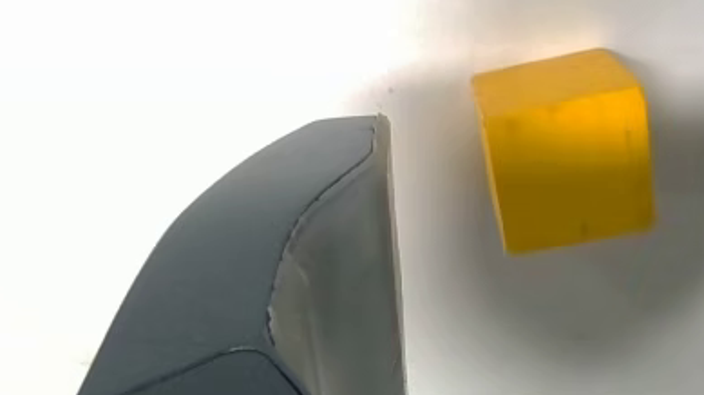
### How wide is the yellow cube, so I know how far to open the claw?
I'd say 4.1 cm.

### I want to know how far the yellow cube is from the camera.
17.8 cm or so.

